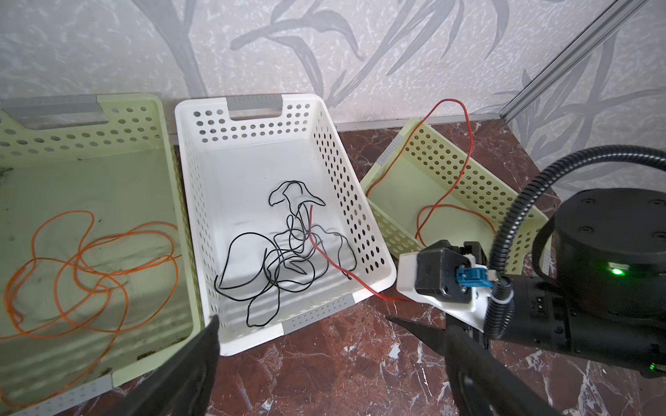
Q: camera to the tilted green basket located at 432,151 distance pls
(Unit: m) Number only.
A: 0.443
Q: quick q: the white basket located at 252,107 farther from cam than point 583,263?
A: yep
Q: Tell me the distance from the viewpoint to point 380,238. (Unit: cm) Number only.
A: 29.5
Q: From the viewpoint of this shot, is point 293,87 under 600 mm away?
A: yep
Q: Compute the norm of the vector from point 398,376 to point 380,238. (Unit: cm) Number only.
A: 17.8
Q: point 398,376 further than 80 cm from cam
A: nope
